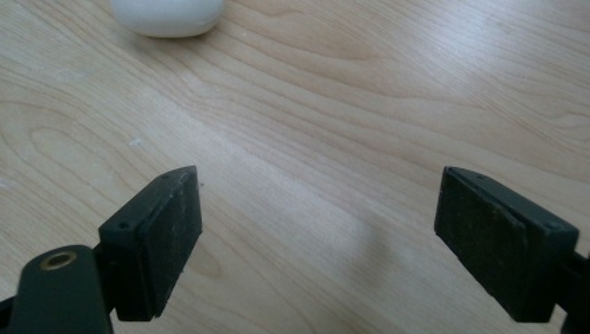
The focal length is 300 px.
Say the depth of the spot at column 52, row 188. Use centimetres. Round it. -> 12 cm
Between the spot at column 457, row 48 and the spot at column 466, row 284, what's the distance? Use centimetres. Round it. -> 12 cm
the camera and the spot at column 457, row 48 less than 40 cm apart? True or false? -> true
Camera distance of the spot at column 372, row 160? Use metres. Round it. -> 0.14 m
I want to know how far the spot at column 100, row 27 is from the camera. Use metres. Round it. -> 0.15 m
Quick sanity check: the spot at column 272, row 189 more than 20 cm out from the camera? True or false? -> false
